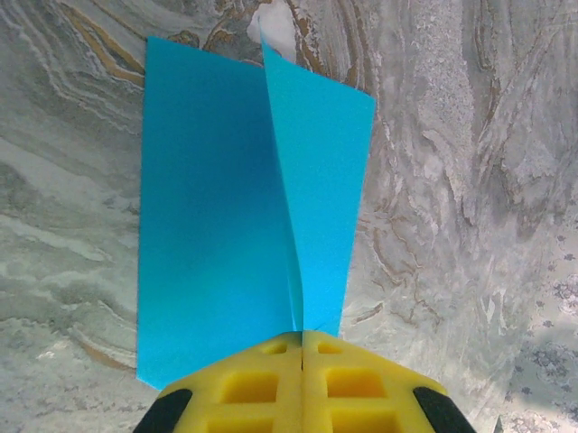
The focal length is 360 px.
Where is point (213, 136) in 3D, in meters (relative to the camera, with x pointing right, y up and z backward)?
(-0.024, 0.024, -0.107)

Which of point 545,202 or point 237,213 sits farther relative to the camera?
point 545,202

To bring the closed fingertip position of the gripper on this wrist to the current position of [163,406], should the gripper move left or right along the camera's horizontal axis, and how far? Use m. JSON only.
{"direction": "left", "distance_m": 0.023}

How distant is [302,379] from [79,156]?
73 millimetres

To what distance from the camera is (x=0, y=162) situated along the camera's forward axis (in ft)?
0.248

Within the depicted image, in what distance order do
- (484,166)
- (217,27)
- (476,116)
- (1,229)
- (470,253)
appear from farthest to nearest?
(470,253) → (484,166) → (476,116) → (217,27) → (1,229)

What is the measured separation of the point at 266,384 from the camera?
72 millimetres

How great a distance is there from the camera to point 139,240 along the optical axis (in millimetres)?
100

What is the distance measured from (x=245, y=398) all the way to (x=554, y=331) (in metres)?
0.688

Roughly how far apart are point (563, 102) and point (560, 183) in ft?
0.428

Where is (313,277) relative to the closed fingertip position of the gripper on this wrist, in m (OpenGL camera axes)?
(0.007, 0.009, -0.058)

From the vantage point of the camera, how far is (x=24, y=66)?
7.5 centimetres

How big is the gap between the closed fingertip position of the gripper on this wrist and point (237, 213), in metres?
0.049

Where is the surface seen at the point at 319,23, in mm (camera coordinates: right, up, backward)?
(9, 70, -127)

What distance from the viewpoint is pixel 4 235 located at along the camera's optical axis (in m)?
0.079

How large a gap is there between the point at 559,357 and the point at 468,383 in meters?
0.316

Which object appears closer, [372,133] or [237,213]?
[237,213]

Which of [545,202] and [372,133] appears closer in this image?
[372,133]

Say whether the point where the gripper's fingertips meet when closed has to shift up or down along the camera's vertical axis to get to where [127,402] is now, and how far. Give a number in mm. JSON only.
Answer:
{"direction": "down", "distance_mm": 23}

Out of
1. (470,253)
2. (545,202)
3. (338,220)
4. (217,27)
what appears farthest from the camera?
(545,202)

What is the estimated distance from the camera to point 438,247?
241 millimetres

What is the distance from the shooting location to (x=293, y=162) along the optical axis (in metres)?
0.130

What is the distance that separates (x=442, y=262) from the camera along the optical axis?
9.85 inches

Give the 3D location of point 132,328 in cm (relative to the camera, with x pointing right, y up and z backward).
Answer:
(-4.8, -3.3, -10.4)

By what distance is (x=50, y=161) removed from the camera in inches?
3.21

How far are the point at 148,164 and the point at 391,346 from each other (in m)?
0.191

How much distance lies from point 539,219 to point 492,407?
270 mm
